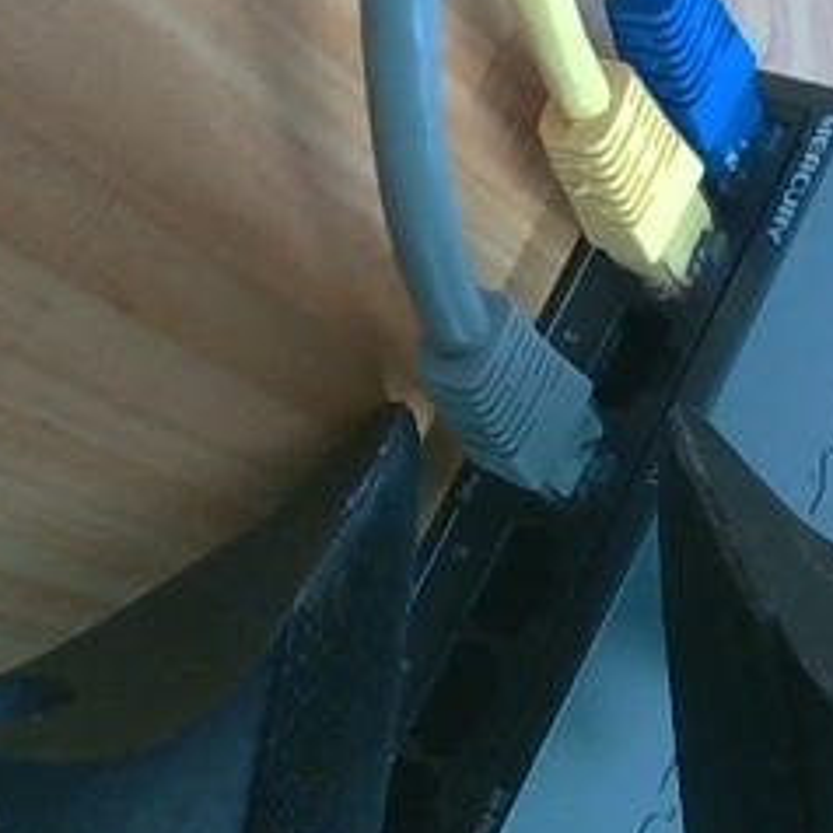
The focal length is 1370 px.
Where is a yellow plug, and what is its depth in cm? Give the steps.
Pixel: (631, 176)
Opposite edges: (579, 220), (684, 145)
Span in the image = √((684 - 579)² + (220 - 145)²) = 129 px
Real span ≈ 1.4 cm
Depth = focal length × real span / span in the image = 1370 × 1.4 / 129 = 14.9 cm
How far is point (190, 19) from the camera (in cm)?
11.0
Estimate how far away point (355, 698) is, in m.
0.103
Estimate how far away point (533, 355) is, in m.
0.138
